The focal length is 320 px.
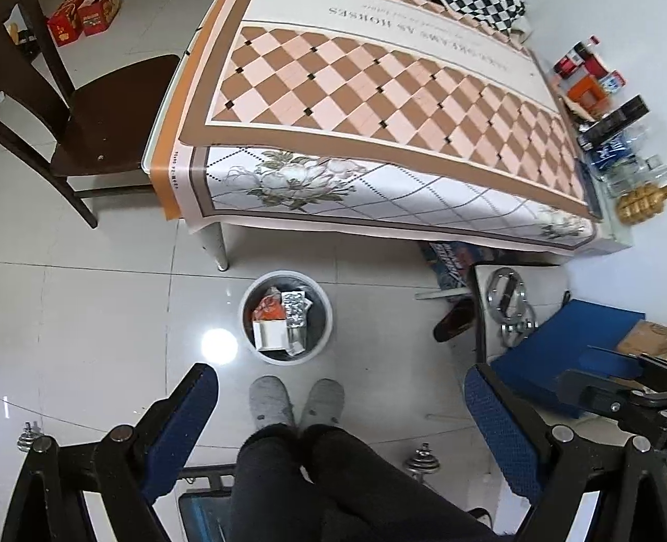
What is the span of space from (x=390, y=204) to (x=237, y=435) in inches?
35.83

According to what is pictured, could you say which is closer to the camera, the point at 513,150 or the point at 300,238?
the point at 513,150

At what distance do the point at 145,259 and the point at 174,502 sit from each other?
889mm

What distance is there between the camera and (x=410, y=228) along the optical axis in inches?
21.10

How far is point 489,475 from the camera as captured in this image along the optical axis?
3.699 ft

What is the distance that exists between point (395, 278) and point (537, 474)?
116.7cm

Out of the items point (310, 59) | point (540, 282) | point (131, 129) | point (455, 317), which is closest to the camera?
point (310, 59)

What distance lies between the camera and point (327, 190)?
42.6cm

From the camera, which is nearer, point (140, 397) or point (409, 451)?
point (140, 397)

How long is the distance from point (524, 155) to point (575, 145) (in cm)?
28.6

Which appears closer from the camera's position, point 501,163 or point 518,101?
point 501,163

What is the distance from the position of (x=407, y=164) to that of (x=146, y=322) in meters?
0.965

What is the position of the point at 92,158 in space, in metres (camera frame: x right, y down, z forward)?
(-0.633, -0.295, 0.627)

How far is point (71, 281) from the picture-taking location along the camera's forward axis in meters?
0.902

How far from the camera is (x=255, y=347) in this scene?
78.5 centimetres

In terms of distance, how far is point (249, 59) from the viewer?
1.433ft

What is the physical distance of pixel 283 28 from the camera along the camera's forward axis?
0.473 m

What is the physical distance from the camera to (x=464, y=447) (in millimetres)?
1129

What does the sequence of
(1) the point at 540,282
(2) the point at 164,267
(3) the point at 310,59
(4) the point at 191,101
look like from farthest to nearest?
(2) the point at 164,267, (1) the point at 540,282, (3) the point at 310,59, (4) the point at 191,101

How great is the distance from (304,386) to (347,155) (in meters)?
0.833

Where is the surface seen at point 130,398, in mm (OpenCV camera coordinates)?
(-703, 434, 879)

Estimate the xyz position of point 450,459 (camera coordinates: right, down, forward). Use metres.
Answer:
(0.482, 0.783, 1.101)

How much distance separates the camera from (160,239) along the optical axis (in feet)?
3.376
